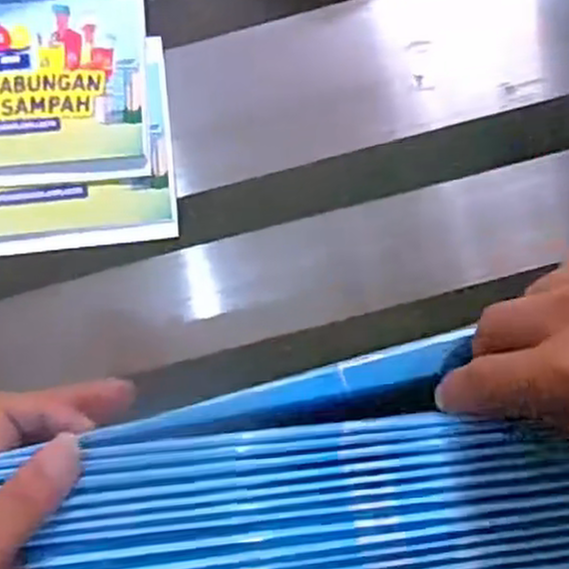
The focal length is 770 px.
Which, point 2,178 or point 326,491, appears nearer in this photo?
point 326,491

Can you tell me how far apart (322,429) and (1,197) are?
24.5cm

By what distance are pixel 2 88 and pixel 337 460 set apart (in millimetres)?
291

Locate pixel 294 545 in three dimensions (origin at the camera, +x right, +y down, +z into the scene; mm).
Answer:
(5, 111, 330)

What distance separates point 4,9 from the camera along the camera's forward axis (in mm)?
451

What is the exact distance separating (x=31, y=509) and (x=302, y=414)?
0.385ft

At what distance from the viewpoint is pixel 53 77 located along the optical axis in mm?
444

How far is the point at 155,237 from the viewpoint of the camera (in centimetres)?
44.2

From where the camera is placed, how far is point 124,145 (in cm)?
43.8

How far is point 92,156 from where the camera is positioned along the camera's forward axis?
44.3 centimetres

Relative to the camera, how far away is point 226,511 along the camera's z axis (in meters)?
0.332

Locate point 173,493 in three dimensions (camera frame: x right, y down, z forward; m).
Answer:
(-0.047, 0.089, 0.332)

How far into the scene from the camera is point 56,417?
0.352m

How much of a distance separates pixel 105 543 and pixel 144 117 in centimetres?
23.0

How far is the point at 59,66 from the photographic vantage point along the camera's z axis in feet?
1.456

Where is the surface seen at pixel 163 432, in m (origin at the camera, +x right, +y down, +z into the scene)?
(-0.051, 0.063, 0.331)

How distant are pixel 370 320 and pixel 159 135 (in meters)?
0.161

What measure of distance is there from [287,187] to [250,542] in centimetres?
20.2

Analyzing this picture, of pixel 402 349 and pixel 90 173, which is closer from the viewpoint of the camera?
pixel 402 349

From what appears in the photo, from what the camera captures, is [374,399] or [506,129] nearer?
[374,399]

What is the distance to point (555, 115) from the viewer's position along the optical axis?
1.364ft
